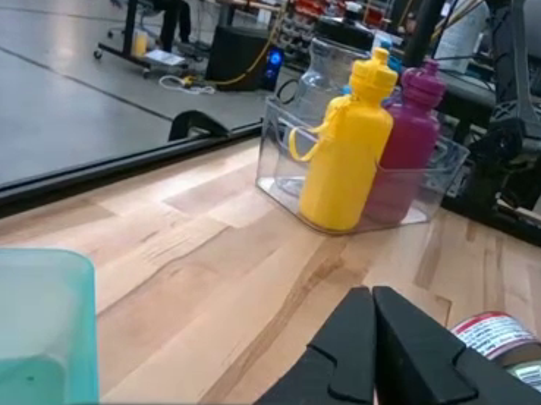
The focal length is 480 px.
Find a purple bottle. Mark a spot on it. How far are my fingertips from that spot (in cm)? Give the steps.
Where the fingertips would meet: at (373, 304), depth ≈ 11.0 cm
Purple bottle: at (415, 134), depth ≈ 55.2 cm
Ahead = object depth - fingertip depth = 55.2 - 11.0 = 44.2 cm
Right of the fingertips ≈ 9.0 cm
Down from the fingertips ≈ -12.0 cm
Straight-line distance = √(ahead² + right² + down²) = √(44.2² + 9.0² + (-12.0)²) = 46.7 cm
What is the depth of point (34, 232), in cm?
36.5
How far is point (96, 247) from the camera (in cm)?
37.1
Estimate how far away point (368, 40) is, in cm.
53.9
